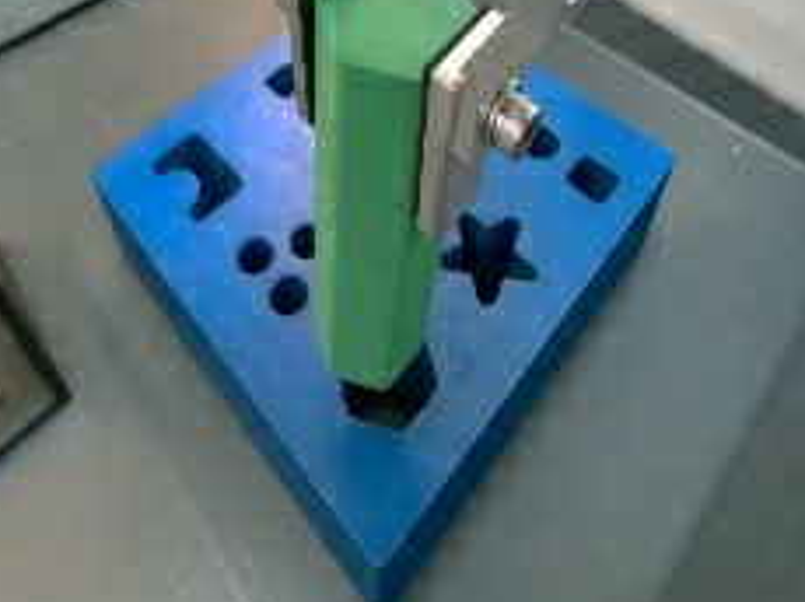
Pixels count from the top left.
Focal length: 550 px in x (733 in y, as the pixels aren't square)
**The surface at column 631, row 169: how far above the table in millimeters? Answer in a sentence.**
Relative to the table, the height of the surface at column 631, row 169 is 50 millimetres.

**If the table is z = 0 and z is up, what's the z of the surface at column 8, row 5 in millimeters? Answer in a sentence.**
Relative to the table, the height of the surface at column 8, row 5 is 19 millimetres.

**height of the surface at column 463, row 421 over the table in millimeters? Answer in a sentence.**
Relative to the table, the height of the surface at column 463, row 421 is 50 millimetres.

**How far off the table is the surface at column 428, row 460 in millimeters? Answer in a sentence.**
The surface at column 428, row 460 is 50 millimetres above the table.

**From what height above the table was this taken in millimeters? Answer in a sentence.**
The lens's height over the table is 251 millimetres.

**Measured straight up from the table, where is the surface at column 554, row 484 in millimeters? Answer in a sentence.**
The surface at column 554, row 484 is 0 millimetres above the table.

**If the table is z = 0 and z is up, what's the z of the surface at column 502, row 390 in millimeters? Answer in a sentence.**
Measured up from the table, the surface at column 502, row 390 is at 50 millimetres.

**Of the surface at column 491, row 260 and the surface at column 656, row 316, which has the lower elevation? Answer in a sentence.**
The one that's lower is the surface at column 656, row 316.

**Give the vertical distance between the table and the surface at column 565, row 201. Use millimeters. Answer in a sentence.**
The surface at column 565, row 201 is 50 millimetres above the table.

